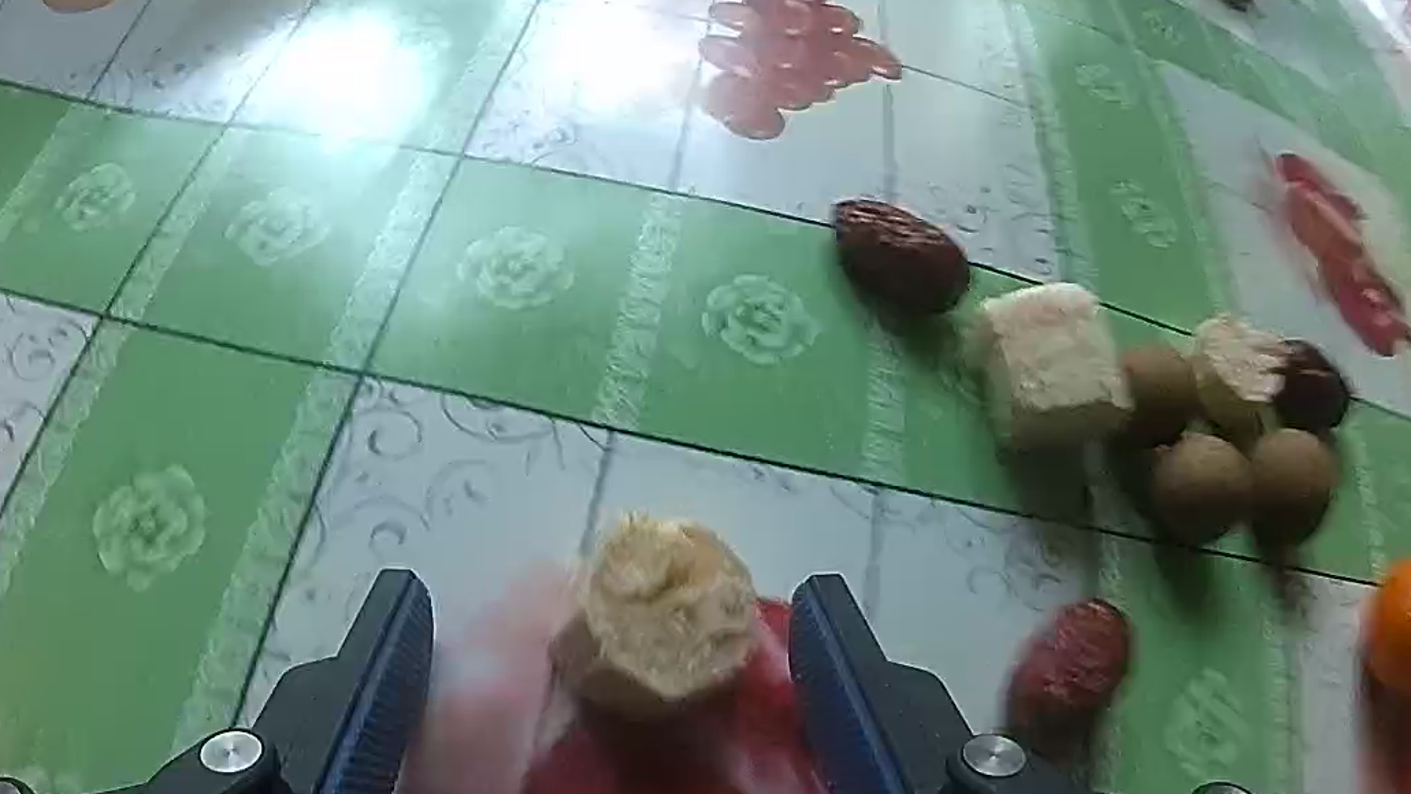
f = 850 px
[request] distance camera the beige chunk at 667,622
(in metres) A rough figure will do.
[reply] The depth is 0.12 m.
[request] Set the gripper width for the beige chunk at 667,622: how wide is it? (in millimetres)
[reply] I'd say 26 mm.
